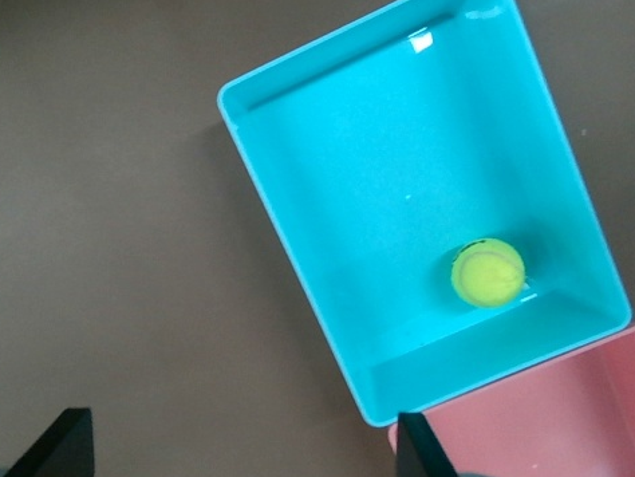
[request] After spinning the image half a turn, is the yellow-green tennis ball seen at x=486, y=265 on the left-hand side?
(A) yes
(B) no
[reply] A
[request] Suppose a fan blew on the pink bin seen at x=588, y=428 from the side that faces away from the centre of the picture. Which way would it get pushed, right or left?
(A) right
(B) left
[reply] B
